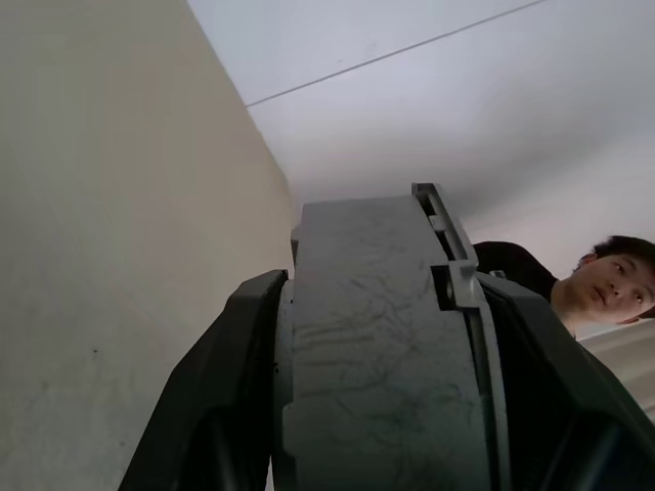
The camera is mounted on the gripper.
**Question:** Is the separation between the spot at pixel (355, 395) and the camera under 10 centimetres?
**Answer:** Yes

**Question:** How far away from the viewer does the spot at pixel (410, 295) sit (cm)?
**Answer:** 7.5 centimetres

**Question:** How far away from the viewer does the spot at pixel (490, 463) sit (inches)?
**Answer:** 2.4 inches

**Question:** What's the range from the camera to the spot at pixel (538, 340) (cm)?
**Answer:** 6.5 centimetres

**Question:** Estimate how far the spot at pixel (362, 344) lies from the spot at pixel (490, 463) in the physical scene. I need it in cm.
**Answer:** 2.7 centimetres

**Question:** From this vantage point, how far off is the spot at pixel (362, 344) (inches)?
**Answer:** 2.7 inches

